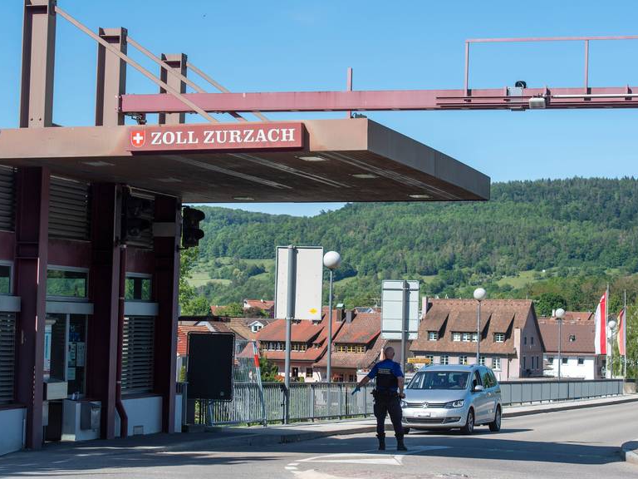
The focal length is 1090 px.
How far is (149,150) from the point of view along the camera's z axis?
1530 cm

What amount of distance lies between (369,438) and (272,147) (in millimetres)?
9399

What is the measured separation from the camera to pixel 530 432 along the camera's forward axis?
86.7ft

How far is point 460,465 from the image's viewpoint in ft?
50.9

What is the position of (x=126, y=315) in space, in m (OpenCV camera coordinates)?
(-3.50, 1.38, 19.89)

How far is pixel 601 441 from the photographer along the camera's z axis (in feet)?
78.6

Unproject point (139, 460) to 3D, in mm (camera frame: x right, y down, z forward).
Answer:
(-2610, 3203, 15866)

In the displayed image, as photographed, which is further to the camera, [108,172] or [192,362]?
[192,362]

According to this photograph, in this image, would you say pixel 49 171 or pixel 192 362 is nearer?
pixel 49 171

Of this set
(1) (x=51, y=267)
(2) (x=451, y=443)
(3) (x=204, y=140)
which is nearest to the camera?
(3) (x=204, y=140)

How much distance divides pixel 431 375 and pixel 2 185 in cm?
1239

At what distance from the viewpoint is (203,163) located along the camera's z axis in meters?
16.5

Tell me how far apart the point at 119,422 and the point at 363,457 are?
5.16 meters

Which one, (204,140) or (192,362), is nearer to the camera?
(204,140)

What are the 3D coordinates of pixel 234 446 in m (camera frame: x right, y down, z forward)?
(-1.51, 3.71, 19.59)

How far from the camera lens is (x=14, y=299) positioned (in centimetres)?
1678

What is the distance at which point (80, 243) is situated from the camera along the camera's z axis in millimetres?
18719

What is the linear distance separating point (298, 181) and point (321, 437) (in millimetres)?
6567

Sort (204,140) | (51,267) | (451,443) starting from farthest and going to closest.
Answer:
(451,443) → (51,267) → (204,140)

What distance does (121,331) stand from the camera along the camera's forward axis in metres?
19.3

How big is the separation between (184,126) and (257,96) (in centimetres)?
248

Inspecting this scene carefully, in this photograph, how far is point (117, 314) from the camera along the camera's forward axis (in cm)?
1914

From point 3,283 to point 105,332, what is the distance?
2.56 m
